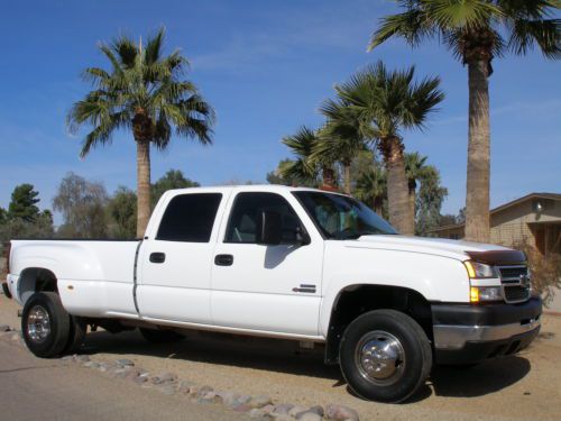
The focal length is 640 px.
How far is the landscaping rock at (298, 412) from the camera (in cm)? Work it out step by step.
Opposite edges: (287, 411), (308, 411)
True span ≈ 17.6 cm
Span in the image = 308 - 287 = 21 px
Distance = focal length × true span / span in the image = 640 × 17.6 / 21 = 536.4 cm
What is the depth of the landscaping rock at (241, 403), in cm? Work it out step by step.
Opposite edges: (231, 403), (250, 403)
True span ≈ 16.8 cm
Span in the image = 250 - 231 = 19 px
Distance = focal length × true span / span in the image = 640 × 16.8 / 19 = 565.9 cm
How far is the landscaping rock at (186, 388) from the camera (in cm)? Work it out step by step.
Opposite edges: (178, 388), (196, 389)
True span ≈ 17.7 cm
Span in the image = √((196 - 178)² + (389 - 388)²) = 18 px
Distance = focal length × true span / span in the image = 640 × 17.7 / 18 = 629.3 cm
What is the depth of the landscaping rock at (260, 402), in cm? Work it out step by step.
Opposite edges: (249, 403), (271, 400)
True span ≈ 20.9 cm
Span in the image = √((271 - 249)² + (403 - 400)²) = 22 px
Distance = focal length × true span / span in the image = 640 × 20.9 / 22 = 608.0 cm
